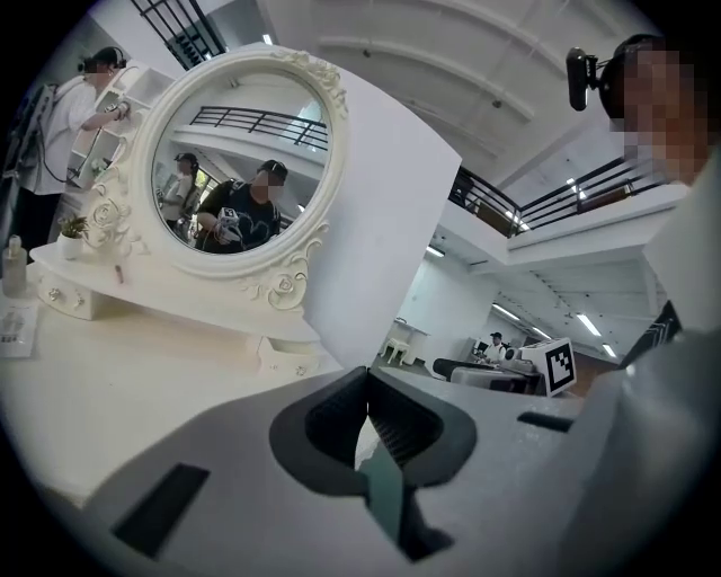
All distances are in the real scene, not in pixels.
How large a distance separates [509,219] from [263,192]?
4.088 metres

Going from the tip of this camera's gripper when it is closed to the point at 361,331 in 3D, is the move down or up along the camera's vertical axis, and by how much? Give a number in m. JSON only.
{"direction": "down", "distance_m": 0.166}

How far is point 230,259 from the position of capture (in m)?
0.357

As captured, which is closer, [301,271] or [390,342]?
[301,271]

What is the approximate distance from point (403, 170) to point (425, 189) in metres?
0.154

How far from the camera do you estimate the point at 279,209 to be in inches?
17.32

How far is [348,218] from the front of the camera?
0.787m

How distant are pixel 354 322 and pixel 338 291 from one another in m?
0.168

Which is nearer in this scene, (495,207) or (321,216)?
(321,216)

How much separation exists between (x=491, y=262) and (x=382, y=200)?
298.2 cm

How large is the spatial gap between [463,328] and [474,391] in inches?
173.49

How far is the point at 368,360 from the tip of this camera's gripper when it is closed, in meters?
0.766

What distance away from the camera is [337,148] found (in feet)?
1.465

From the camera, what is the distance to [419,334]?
338.0cm

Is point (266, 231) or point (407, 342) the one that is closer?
point (266, 231)

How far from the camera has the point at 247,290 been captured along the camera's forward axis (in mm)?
416

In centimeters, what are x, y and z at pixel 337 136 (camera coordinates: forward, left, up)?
(43.3, 7.9, 47.4)

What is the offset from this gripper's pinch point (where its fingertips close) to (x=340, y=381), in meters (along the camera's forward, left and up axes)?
(-0.026, 0.020, 0.002)

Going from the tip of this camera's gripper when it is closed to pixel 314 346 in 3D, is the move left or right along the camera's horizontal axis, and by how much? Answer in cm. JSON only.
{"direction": "left", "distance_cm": 14.4}

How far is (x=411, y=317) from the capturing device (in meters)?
3.614

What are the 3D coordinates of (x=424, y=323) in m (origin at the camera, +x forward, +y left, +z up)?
(3.602, -1.373, -0.836)

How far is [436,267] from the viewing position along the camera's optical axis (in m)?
3.689

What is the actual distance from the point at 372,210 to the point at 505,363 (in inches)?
30.97

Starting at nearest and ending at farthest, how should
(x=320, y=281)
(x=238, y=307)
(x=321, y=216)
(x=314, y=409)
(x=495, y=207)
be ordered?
(x=314, y=409), (x=238, y=307), (x=321, y=216), (x=320, y=281), (x=495, y=207)

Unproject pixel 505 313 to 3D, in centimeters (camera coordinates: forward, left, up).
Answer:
(393.1, -402.4, -77.5)

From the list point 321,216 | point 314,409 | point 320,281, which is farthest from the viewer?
point 320,281

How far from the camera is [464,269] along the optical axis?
370.2cm
